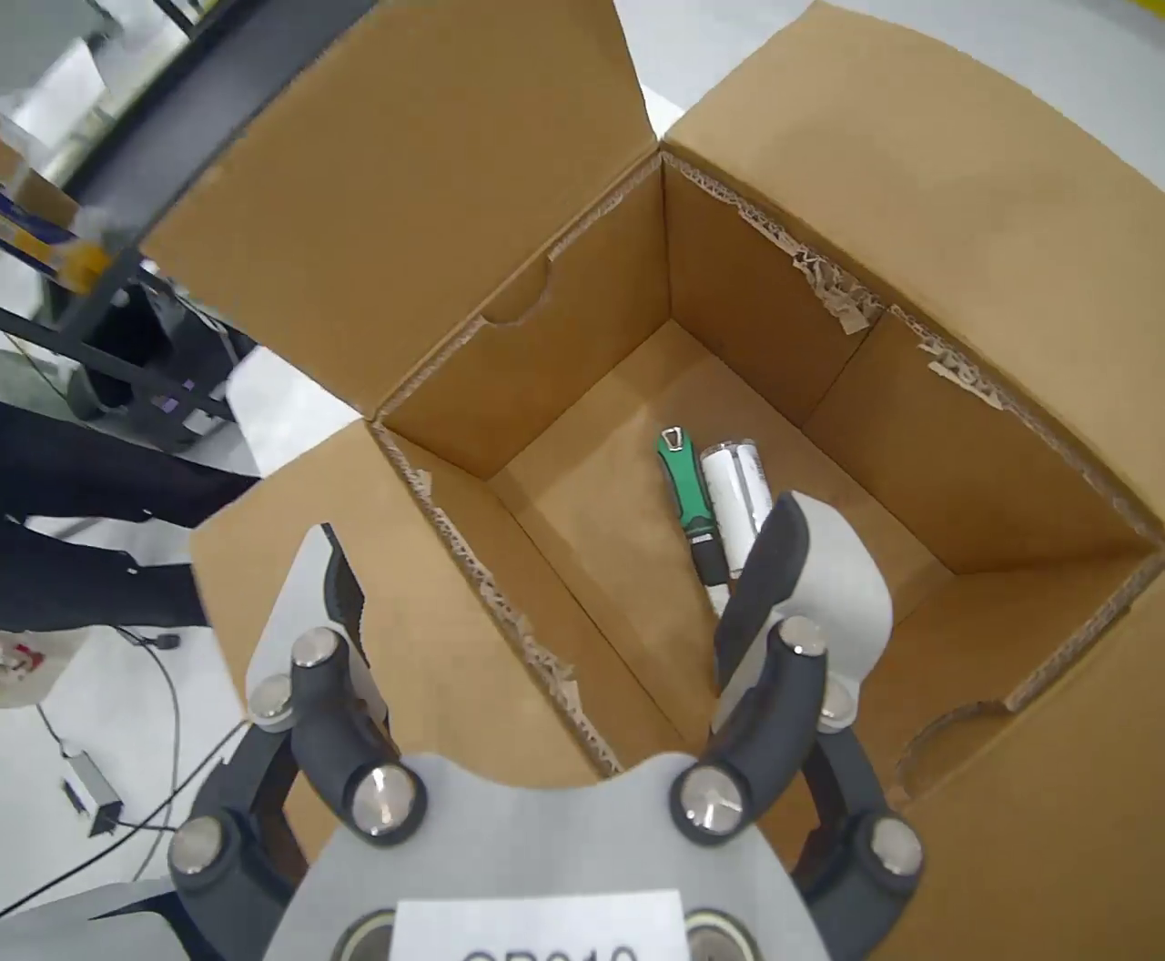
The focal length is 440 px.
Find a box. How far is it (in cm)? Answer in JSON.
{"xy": [876, 265], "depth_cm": 19.1}
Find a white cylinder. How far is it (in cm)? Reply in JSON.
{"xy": [734, 475], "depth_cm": 30.5}
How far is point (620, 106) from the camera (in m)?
0.22
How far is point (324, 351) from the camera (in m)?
0.22
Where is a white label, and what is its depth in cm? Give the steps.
Position in the image: (641, 925)
Opposite edges: (394, 925), (683, 925)
Apparent span = 683 - 394 = 289 px
Real span ≈ 3.2 cm
Depth = focal length · real span / apparent span = 440 · 3.2 / 289 = 4.9 cm
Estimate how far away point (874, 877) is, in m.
0.06
